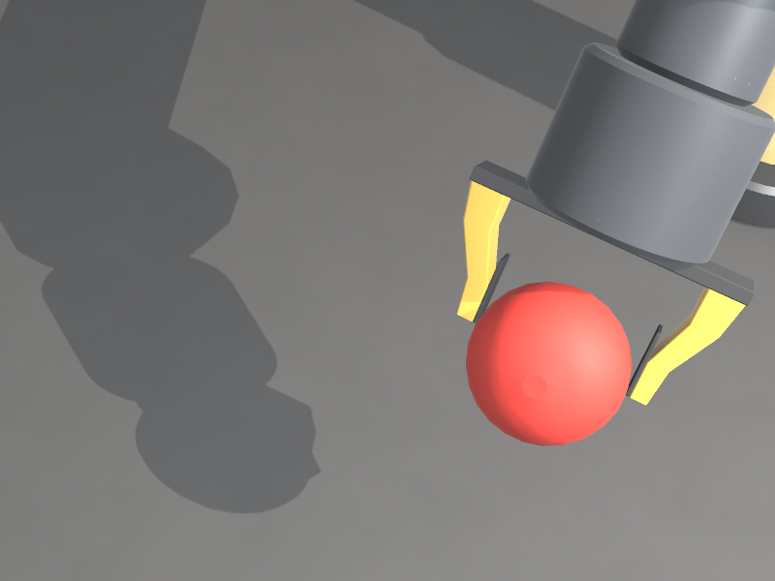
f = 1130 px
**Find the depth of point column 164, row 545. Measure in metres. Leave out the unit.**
0.56

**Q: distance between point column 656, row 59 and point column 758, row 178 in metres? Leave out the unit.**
0.38

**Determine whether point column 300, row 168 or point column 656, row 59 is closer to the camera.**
point column 656, row 59

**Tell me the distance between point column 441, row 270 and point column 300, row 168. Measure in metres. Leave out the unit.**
0.12

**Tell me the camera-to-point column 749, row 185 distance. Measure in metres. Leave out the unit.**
0.74

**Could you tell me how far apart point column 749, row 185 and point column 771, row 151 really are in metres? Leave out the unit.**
0.03

